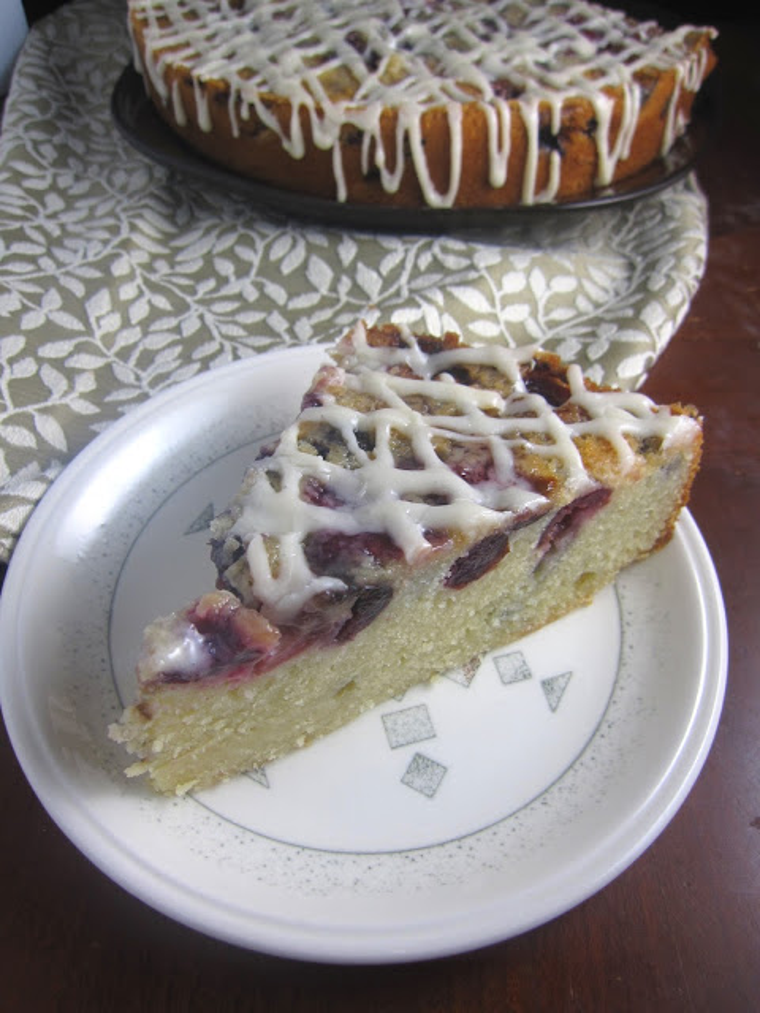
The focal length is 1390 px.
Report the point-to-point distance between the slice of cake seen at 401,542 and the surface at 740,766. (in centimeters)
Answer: 8.8 centimetres
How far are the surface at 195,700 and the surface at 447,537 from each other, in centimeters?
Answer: 5.7 centimetres
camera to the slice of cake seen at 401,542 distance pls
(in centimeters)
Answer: 26.3 centimetres
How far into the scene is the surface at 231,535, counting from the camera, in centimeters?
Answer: 26.7 centimetres
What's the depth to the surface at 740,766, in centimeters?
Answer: 28.6 centimetres
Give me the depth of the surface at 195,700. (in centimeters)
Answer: 25.8 centimetres
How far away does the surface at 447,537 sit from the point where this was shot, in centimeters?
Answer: 26.7 centimetres
